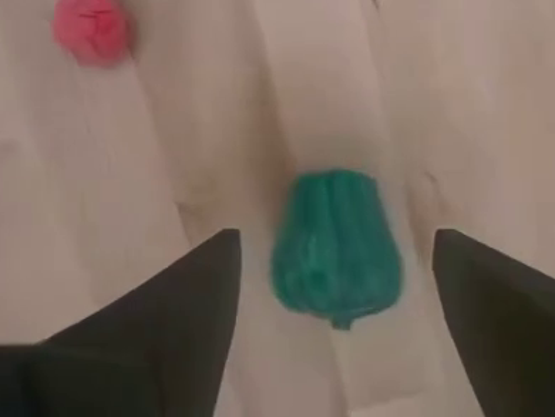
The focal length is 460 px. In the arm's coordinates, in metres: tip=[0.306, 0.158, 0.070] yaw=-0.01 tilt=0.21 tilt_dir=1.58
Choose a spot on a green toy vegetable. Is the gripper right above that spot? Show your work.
Green toy vegetable: at (333, 252)
Where the gripper would land: (330, 193)
Error right in the image ~ 0.000 m
Error up in the image ~ -0.019 m
Image right, in the arm's axes = (cos(yaw), sin(yaw)) = (cos(-0.01), sin(-0.01)) = (1.000, -0.010)
Image up, in the arm's axes = (-sin(yaw), cos(yaw)) = (0.010, 1.000)
Move = error right * image right + error up * image up = 0.000 * (1.000, -0.010) + (-0.019) * (0.010, 1.000) = (0.000, -0.019) m
Goal = tip + move = (0.306, 0.158) + (0.000, -0.019) = (0.306, 0.139) m
Distance to move = sqrt(0.000**2 + (-0.019)**2) = 0.019 m
Lined up (within 0.02 m)? 0.019 < 0.02, so yes
